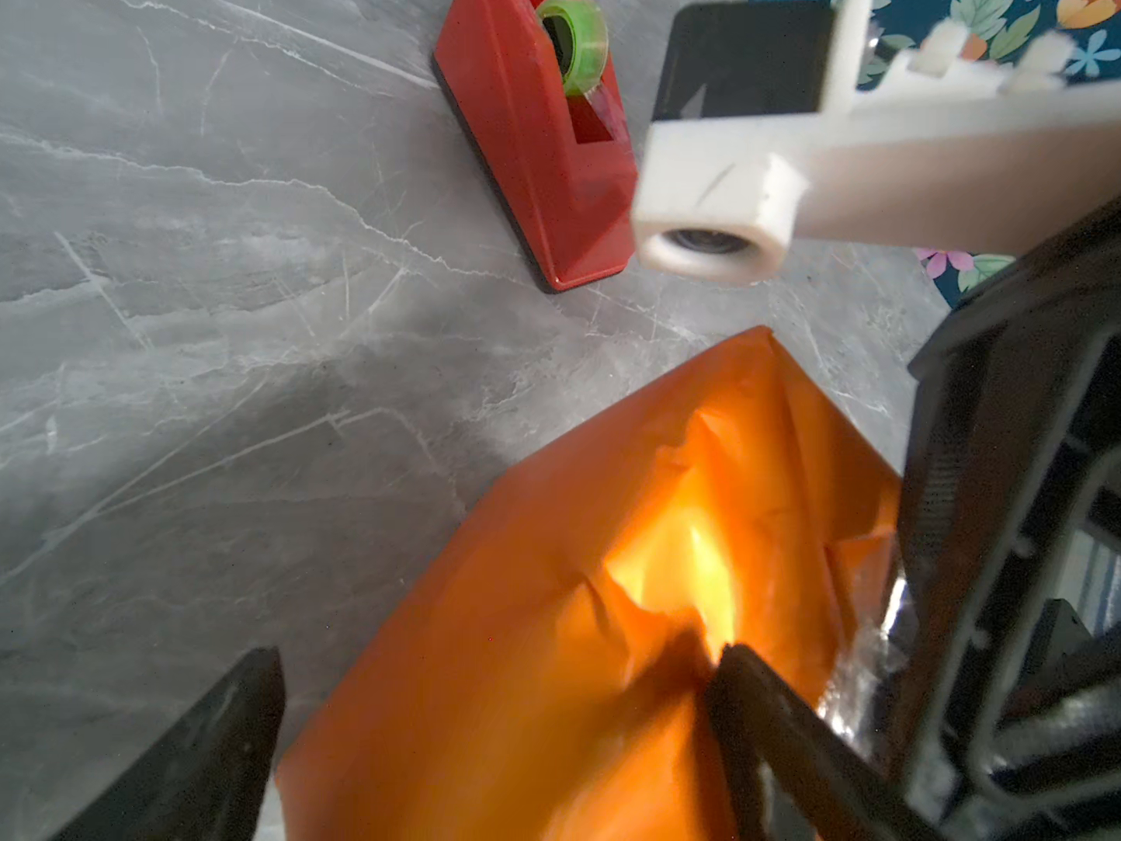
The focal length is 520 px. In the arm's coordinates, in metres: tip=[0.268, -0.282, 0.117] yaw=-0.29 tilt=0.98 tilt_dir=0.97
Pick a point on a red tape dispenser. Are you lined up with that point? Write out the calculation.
Red tape dispenser: at (537, 128)
Spot straight below the gripper: (508, 670)
Error right in the picture ≈ 0.043 m
Error up in the picture ≈ 0.214 m
Picture right, in the arm's axes = (cos(yaw), sin(yaw)) = (cos(-0.29), sin(-0.29)) = (0.958, -0.286)
Picture up, in the arm's axes = (-sin(yaw), cos(yaw)) = (0.286, 0.958)
Move = error right * picture right + error up * picture up = 0.043 * (0.958, -0.286) + 0.214 * (0.286, 0.958) = (0.102, 0.193) m
Goal = tip + move = (0.268, -0.282) + (0.102, 0.193) = (0.370, -0.089) m
Length of the move = sqrt(0.102^2 + 0.193^2) = 0.218 m
Lined up (within 0.02 m)? 0.218 >= 0.02, so no
